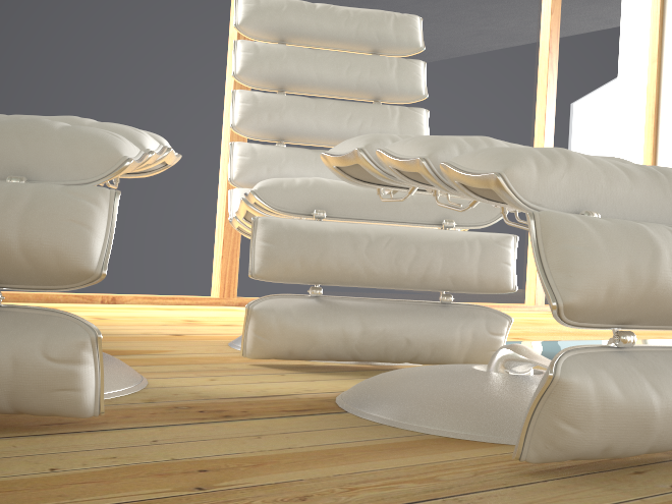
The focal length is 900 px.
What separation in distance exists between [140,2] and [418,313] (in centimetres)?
203

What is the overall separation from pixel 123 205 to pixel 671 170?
2.43 meters

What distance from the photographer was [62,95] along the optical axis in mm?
3194

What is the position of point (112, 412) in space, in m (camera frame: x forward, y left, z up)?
(1.25, 0.31, -0.22)

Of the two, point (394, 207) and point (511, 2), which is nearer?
point (394, 207)

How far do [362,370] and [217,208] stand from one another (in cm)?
184

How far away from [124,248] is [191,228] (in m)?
0.29

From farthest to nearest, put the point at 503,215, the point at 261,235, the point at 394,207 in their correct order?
the point at 394,207, the point at 261,235, the point at 503,215

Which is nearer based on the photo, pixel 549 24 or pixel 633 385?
pixel 633 385

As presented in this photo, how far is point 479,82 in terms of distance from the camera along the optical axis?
444 cm

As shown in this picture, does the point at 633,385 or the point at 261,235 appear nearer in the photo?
the point at 633,385

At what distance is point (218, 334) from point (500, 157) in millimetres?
1457

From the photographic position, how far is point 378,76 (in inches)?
100

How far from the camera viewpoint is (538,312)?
4.66 m

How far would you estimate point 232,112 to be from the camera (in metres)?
2.45

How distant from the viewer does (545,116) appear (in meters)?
4.72

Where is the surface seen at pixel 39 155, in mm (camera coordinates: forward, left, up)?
(1198, 393, 128)

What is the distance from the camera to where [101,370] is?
1120 millimetres

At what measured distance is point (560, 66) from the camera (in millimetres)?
4806

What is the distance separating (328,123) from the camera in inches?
97.2

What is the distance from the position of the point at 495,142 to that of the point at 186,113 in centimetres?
236

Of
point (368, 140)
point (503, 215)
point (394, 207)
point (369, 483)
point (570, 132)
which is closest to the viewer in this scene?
point (369, 483)

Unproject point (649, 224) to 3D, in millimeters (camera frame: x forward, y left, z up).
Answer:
(1083, -378, 33)
